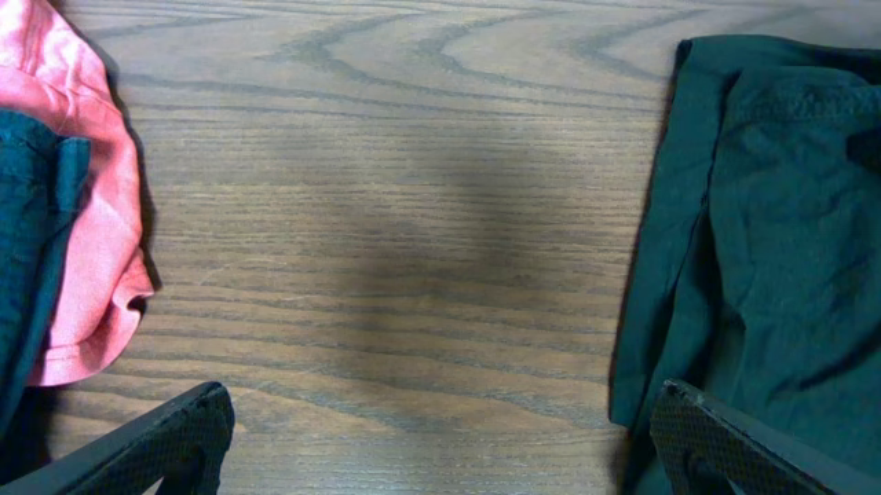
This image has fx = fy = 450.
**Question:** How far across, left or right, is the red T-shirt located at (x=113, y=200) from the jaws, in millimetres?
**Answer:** In the left-right direction, the red T-shirt located at (x=113, y=200) is displaced from the claw by 188 mm to the left.

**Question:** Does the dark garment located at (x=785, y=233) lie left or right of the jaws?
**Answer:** Aligning the TCP with the dark garment located at (x=785, y=233) requires a shift to the right.

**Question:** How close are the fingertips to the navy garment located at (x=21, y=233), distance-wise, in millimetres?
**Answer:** The distance separating the navy garment located at (x=21, y=233) from the fingertips is 238 mm.

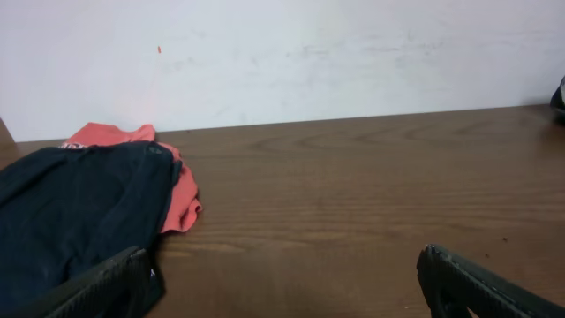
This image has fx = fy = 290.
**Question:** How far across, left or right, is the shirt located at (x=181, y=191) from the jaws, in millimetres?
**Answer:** In the left-right direction, the shirt located at (x=181, y=191) is displaced from the claw by 140 mm to the left.

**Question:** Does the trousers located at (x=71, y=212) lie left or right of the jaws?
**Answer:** Aligning the TCP with the trousers located at (x=71, y=212) requires a shift to the left.

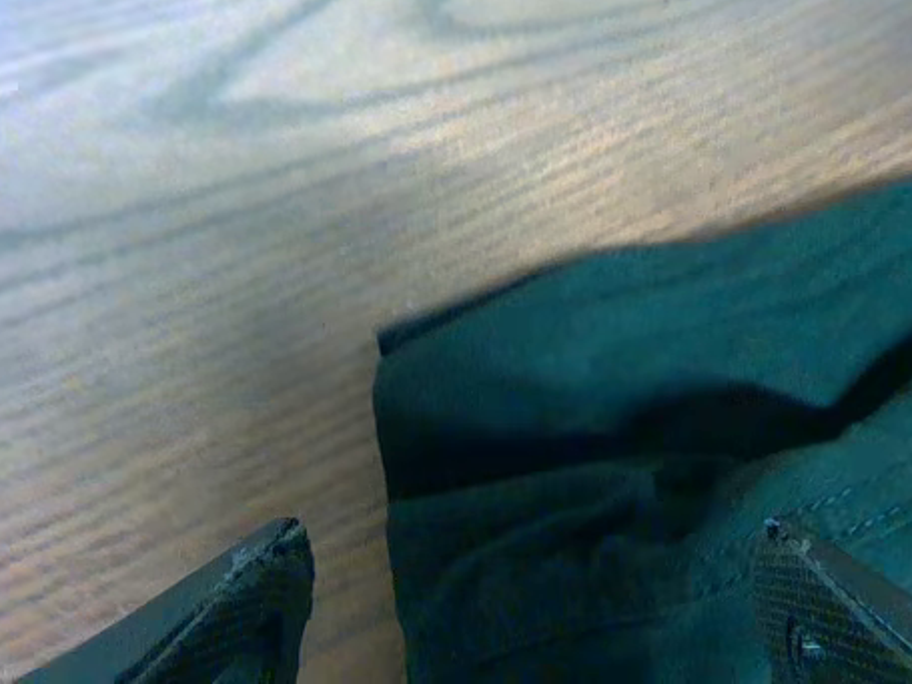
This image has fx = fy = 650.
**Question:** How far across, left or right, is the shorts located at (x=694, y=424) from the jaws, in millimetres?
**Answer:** In the left-right direction, the shorts located at (x=694, y=424) is displaced from the claw by 42 mm to the right.

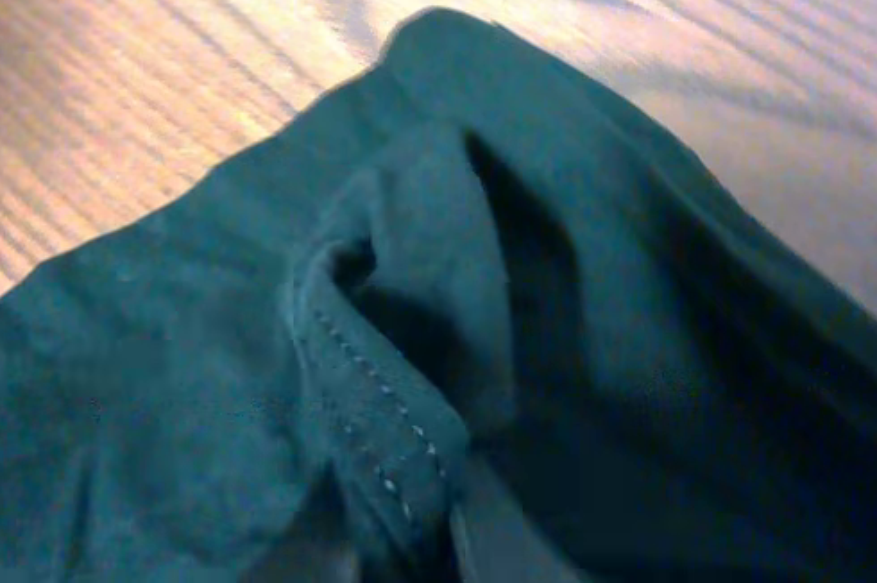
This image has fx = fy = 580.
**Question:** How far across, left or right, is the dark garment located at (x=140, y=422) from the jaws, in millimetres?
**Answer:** In the left-right direction, the dark garment located at (x=140, y=422) is displaced from the claw by 63 mm to the left.

